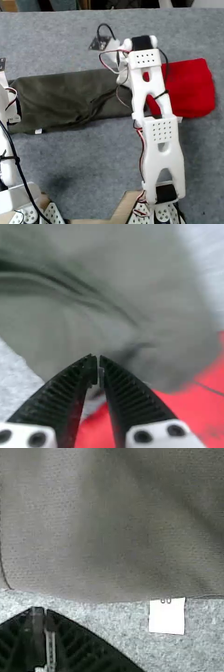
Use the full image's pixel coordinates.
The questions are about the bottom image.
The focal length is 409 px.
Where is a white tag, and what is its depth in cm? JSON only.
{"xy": [167, 616], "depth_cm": 18.3}
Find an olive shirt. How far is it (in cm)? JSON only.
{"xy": [158, 471], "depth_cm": 16.2}
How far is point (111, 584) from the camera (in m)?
0.172
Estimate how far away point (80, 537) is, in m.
0.169
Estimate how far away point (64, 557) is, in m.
0.170
